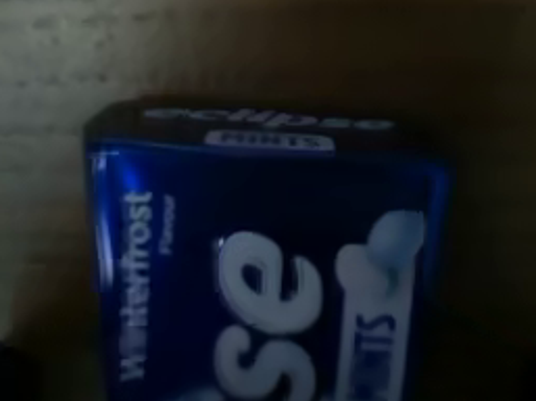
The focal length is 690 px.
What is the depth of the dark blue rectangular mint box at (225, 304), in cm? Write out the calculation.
Physical size ≈ 3.2 cm
Edge pixels: (103, 304), (424, 304)
Size in pixels = 424 − 103 = 321 px
Depth = focal length × physical size ÷ size in pixels = 690 × 3.2 ÷ 321 = 6.9 cm
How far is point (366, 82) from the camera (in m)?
0.086
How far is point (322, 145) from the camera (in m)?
0.066
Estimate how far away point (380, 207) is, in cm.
6.5
